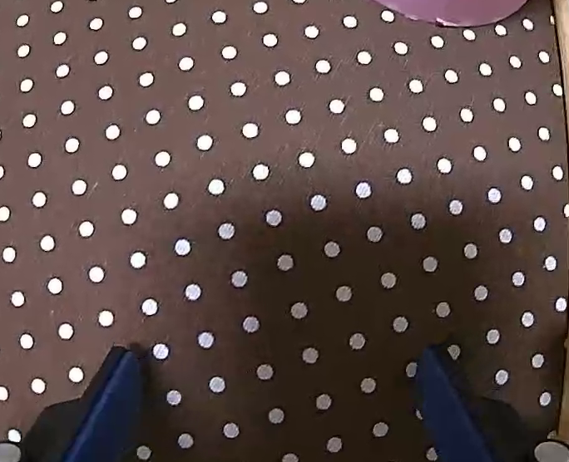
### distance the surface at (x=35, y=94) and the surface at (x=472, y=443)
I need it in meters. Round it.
0.13 meters

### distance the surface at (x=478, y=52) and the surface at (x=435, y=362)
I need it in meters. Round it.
0.08 meters

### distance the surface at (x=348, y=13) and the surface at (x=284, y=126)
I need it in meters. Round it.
0.04 meters

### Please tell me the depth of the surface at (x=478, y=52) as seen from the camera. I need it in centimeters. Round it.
13 centimeters

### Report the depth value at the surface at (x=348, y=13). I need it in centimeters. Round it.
13 centimeters

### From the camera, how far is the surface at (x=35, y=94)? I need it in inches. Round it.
5 inches

